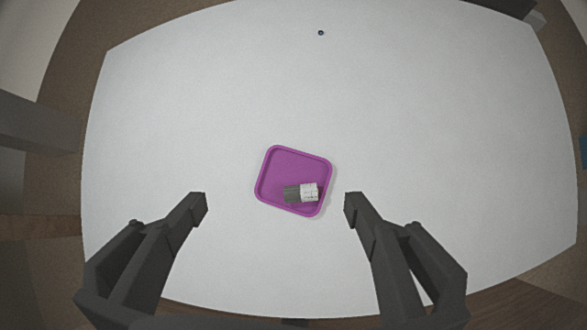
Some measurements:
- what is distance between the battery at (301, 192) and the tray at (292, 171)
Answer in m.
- 0.057 metres
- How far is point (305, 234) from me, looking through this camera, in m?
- 0.421 metres
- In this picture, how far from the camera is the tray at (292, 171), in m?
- 0.438 metres
